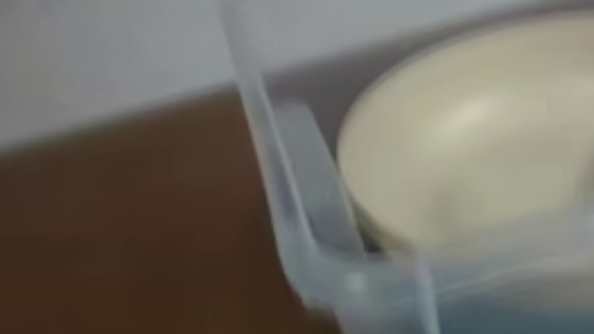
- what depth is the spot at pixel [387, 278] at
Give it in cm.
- 17.8 cm, roughly.
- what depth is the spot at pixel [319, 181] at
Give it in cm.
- 25.1 cm, roughly.
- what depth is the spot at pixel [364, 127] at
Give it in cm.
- 36.5 cm, roughly.
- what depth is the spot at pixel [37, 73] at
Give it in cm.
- 59.1 cm, roughly.
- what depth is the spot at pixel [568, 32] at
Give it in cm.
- 39.3 cm, roughly.
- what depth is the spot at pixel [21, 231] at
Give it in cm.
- 49.9 cm, roughly.
